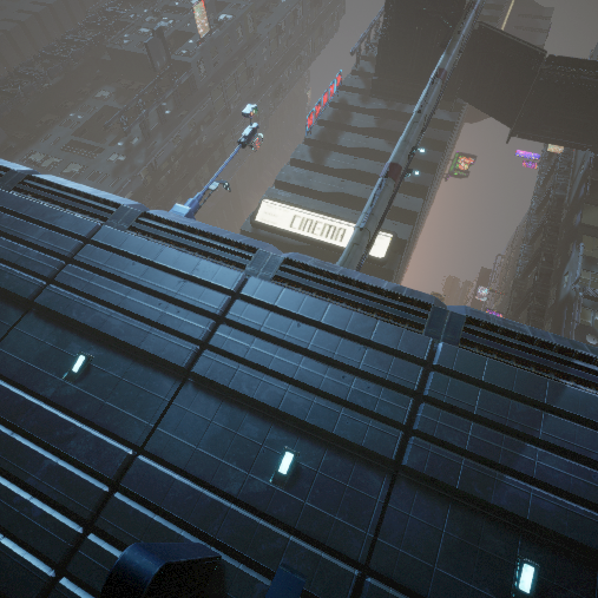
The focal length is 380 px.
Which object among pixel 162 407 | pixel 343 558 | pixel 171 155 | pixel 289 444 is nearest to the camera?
pixel 343 558

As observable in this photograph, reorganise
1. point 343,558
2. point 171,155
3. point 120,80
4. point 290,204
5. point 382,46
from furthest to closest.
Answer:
point 120,80 > point 171,155 > point 382,46 > point 290,204 > point 343,558

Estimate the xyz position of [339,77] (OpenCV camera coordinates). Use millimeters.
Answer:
(3731, -20708, 37193)

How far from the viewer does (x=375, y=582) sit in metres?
7.44

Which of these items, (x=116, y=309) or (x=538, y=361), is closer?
(x=538, y=361)

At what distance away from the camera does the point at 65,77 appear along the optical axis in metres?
45.9

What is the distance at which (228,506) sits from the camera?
8.30m

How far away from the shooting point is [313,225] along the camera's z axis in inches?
1115

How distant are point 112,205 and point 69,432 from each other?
907cm

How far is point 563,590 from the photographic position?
7.38m

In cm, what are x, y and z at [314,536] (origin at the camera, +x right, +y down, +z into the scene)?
(34, 531, 808)

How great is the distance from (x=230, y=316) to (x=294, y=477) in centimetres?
483

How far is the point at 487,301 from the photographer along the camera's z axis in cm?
4840

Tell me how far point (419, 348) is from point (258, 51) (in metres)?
54.3

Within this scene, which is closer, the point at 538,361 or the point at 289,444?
the point at 289,444

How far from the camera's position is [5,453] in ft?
30.2

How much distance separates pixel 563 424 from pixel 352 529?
5.66 m

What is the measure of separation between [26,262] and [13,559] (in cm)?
903

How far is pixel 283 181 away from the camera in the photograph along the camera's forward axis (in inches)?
1261

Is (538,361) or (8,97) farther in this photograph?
(8,97)

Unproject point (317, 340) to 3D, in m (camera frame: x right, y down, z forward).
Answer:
(0.52, 1.20, 10.59)

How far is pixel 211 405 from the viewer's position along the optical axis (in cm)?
988

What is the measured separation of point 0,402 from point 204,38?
49.0 meters
